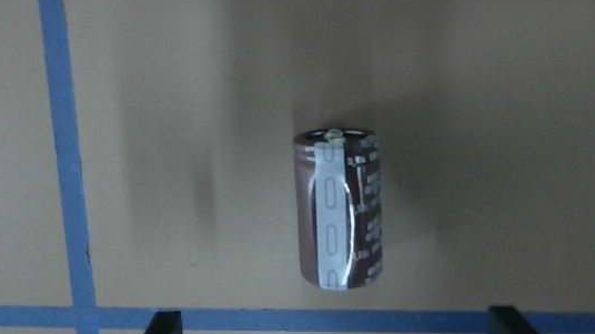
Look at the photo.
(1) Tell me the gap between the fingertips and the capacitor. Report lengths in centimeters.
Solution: 4.4
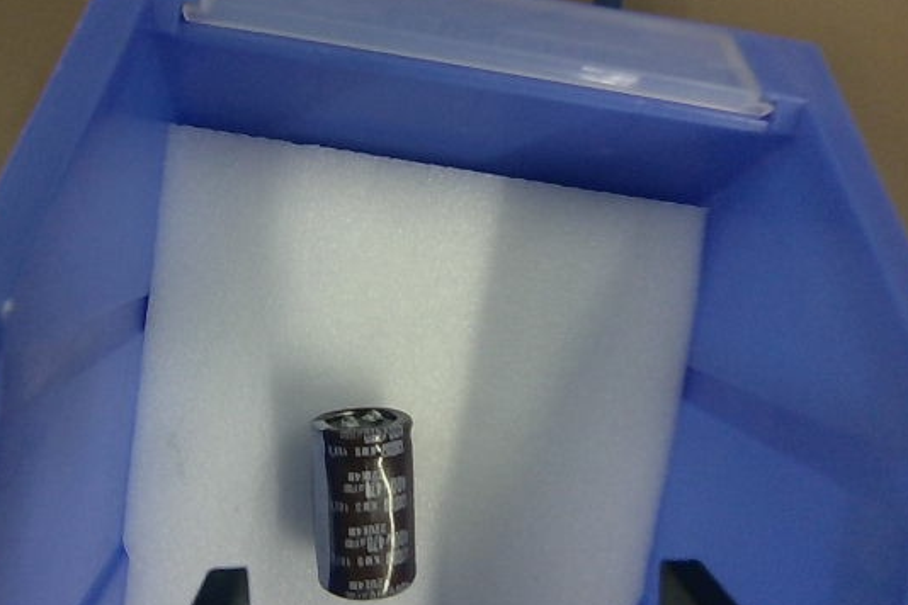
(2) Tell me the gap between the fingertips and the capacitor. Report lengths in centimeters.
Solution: 7.0
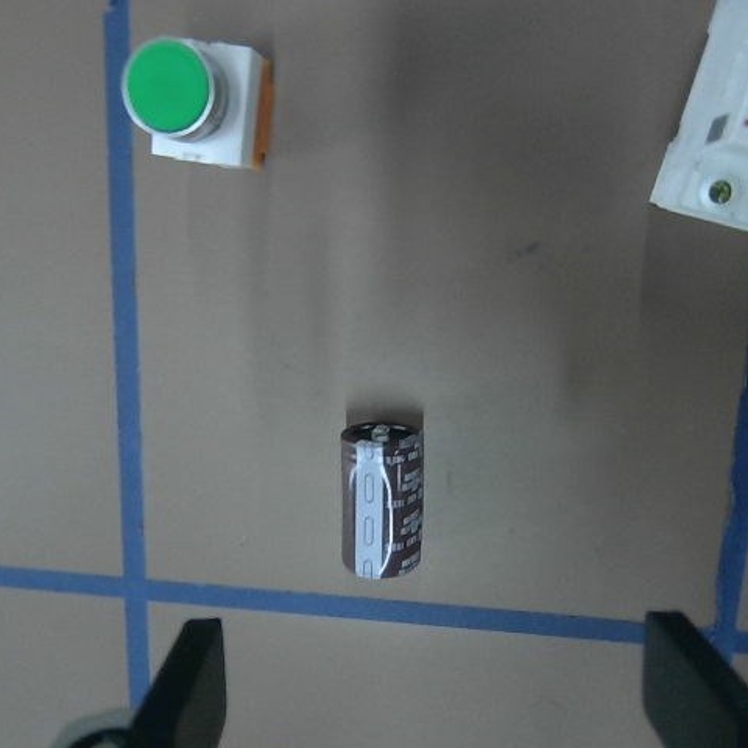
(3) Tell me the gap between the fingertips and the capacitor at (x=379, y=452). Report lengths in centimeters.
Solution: 9.6
